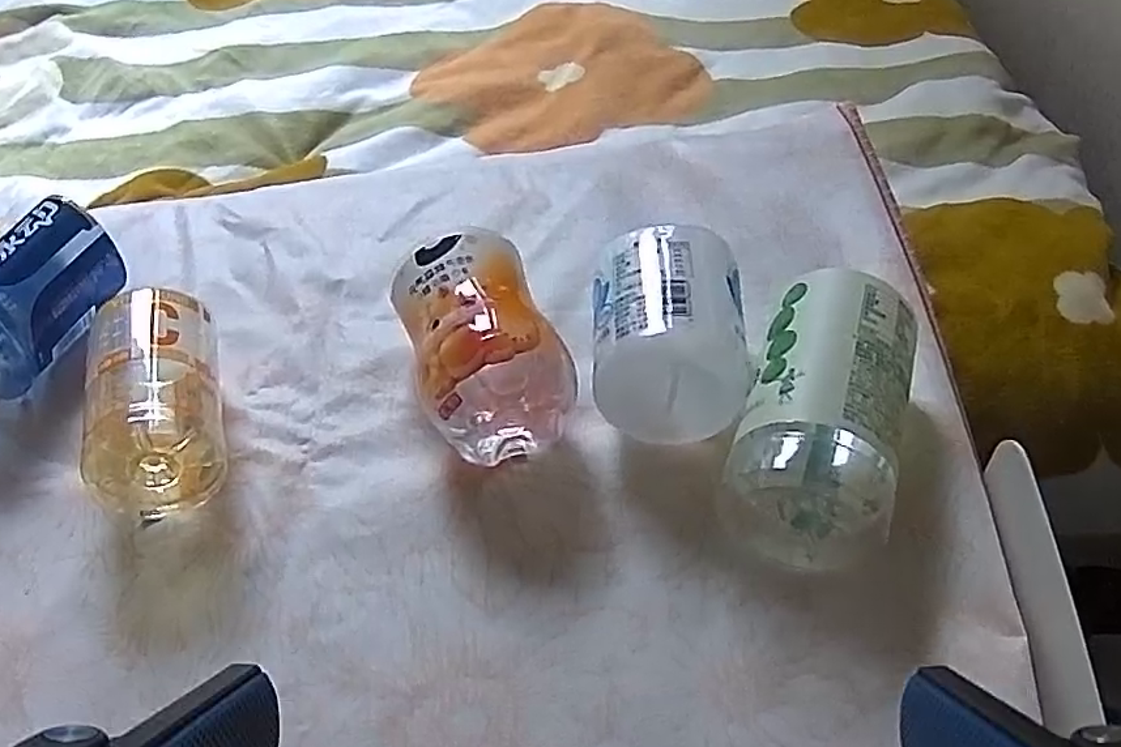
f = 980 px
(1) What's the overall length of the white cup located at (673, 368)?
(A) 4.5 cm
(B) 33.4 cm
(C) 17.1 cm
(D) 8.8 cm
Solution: D
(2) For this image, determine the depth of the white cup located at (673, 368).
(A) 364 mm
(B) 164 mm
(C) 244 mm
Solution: A
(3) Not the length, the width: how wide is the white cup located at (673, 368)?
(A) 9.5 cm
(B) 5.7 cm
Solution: B
